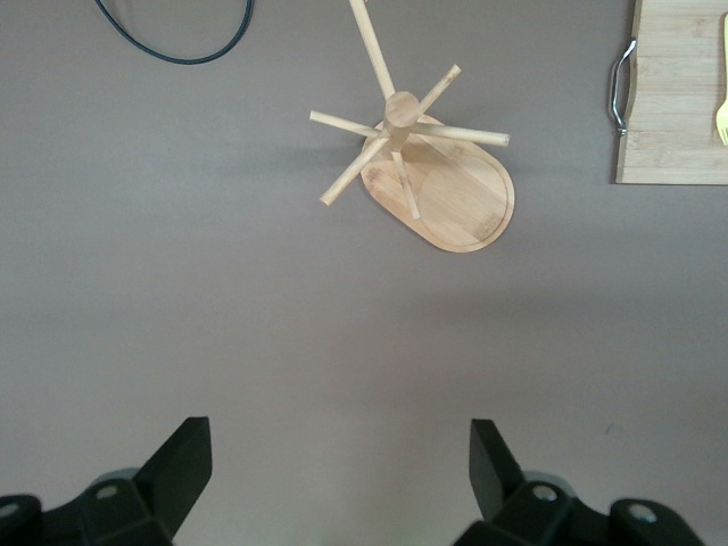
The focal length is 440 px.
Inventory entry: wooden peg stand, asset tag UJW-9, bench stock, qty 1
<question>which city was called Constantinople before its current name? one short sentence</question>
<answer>Istanbul was formerly called Constantinople.</answer>
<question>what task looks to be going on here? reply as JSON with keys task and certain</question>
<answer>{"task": "open gripper facing a wooden peg stand on a grey surface, maybe about to handle it or hang something on it", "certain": false}</answer>
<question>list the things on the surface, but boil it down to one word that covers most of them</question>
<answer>Kitchenware</answer>
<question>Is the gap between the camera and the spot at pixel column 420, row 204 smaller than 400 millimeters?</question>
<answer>nope</answer>
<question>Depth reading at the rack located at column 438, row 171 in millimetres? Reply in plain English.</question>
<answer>About 584 millimeters.</answer>
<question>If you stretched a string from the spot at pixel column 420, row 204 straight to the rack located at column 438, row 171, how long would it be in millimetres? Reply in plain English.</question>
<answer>Roughly 49 millimeters.</answer>
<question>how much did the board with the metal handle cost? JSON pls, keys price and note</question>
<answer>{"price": null, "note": "can't tell the price from a photo"}</answer>
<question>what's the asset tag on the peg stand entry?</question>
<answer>The asset tag is UJW-9.</answer>
